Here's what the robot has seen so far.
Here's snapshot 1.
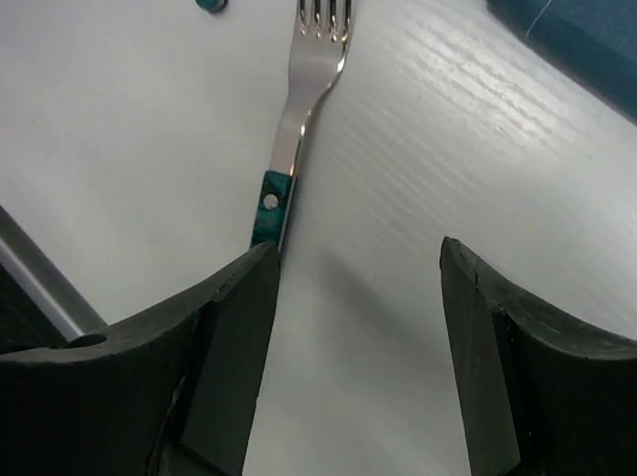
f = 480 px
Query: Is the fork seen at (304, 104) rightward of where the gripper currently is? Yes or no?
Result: no
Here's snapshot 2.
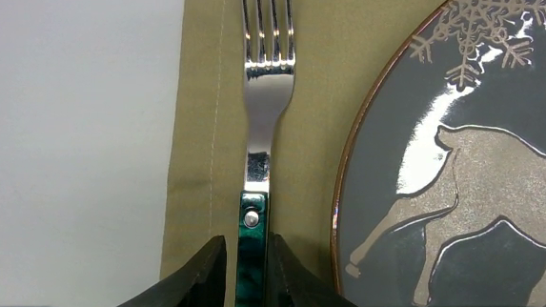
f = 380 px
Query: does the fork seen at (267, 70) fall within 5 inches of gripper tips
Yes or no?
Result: yes
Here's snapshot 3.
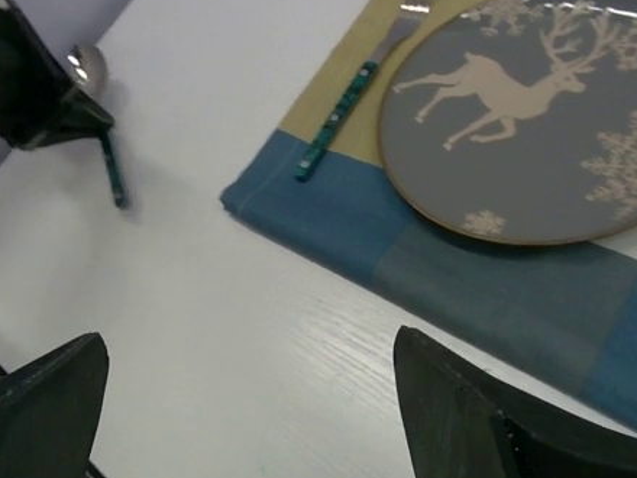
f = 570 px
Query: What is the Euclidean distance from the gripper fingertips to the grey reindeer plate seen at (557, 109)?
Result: 13.2 inches
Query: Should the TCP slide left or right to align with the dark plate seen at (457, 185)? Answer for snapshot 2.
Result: right
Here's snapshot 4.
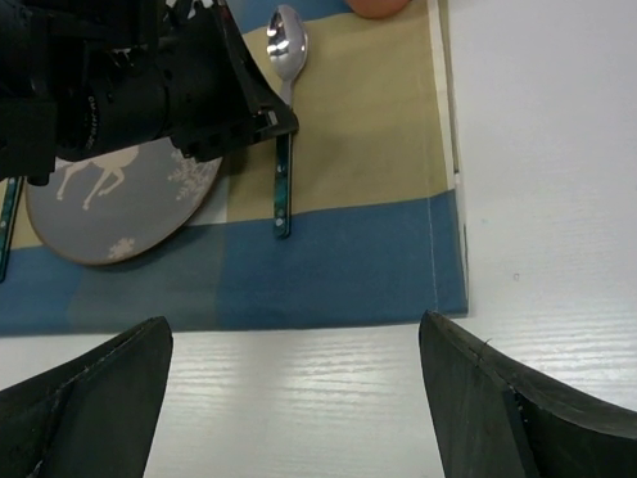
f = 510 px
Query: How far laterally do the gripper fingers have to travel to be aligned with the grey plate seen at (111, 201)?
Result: 6.9 inches left
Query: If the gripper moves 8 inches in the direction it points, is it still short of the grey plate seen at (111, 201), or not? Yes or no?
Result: yes
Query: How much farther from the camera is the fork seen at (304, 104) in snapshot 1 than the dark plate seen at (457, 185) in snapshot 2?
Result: 2.1 inches
